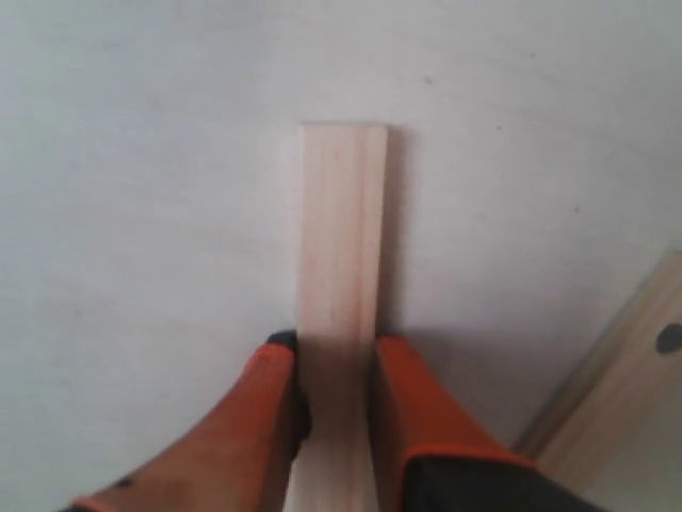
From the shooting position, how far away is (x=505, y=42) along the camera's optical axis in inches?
4.13

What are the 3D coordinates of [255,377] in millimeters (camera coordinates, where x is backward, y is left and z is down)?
(-93, 15, 25)

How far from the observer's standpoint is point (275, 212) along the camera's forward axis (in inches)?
4.33

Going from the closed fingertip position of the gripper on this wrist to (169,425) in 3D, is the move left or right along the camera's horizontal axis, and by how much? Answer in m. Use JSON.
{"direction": "left", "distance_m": 0.039}

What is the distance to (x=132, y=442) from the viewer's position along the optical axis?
12.3 cm

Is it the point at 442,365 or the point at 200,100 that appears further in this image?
the point at 442,365

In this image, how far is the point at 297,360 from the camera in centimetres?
10.6

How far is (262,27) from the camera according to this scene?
0.100 meters

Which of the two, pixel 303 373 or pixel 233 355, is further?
pixel 233 355

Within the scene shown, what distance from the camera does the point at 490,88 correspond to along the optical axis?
0.107m

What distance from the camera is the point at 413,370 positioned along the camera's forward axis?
0.318ft

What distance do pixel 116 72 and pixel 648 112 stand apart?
0.108m

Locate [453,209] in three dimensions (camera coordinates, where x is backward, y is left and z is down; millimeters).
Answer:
(-114, -25, -5)

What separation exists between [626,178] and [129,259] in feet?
0.353

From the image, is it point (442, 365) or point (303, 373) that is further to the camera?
point (442, 365)

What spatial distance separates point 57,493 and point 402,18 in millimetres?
131

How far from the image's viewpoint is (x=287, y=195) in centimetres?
10.9

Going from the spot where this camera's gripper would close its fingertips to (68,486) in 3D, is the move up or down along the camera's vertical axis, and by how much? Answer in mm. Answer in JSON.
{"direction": "down", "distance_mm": 28}

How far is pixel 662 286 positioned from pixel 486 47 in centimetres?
6.7

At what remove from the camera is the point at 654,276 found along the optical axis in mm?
120

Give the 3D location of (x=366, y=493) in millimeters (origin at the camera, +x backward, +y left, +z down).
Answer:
(-62, -3, 30)

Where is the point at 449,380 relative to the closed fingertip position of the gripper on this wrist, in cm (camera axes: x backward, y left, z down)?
(-0.5, -2.6, 0.3)

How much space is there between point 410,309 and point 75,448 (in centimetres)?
8.3

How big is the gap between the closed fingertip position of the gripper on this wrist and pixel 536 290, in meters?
0.049

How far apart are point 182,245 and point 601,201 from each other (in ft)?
0.299
